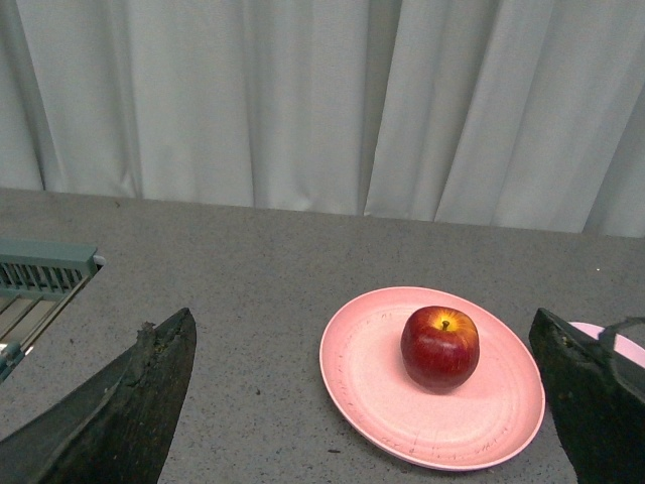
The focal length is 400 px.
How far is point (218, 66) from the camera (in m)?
0.617
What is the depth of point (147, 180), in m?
0.747
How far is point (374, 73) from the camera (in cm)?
62.1
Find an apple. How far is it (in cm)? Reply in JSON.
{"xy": [439, 338], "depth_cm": 38.2}
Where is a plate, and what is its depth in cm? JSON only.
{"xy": [474, 428], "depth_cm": 38.3}
